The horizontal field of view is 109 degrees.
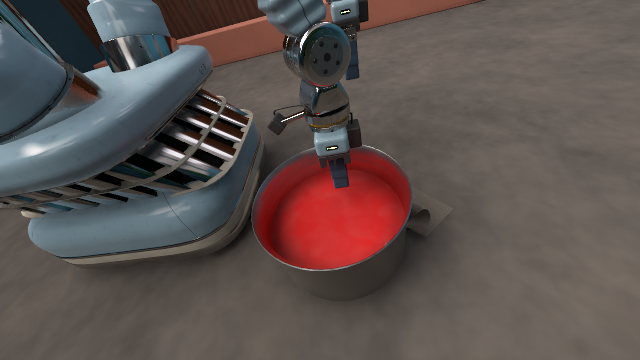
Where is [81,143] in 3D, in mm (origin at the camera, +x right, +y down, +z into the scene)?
(-319, -49, 306)

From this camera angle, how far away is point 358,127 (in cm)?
34.9

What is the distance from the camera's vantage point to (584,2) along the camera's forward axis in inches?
45.44

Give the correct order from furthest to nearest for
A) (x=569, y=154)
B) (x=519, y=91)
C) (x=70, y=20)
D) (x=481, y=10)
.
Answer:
1. (x=70, y=20)
2. (x=481, y=10)
3. (x=519, y=91)
4. (x=569, y=154)

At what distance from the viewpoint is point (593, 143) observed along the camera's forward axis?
0.532 meters

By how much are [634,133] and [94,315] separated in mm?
1274

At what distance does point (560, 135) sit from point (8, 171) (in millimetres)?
1047

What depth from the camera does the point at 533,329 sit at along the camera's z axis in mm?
326

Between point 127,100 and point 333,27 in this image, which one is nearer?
point 333,27

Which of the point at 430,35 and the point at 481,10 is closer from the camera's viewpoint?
the point at 430,35

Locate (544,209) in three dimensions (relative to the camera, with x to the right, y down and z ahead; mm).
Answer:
(438, 58, 446)

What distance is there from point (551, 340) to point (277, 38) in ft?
6.532

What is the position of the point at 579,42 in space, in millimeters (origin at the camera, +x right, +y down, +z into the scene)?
(997, -529, 879)

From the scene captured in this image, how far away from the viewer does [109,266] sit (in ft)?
1.779

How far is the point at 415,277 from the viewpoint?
1.340ft

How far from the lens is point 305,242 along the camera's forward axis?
41.2 centimetres

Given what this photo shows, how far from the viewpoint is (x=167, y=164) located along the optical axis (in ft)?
1.421

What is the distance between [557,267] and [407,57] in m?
1.073

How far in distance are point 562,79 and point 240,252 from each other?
1.098 m

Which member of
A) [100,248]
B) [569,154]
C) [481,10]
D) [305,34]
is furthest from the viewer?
[481,10]

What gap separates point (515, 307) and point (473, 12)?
69.62 inches

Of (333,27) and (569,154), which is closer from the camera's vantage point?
(333,27)

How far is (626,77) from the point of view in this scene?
2.210 ft
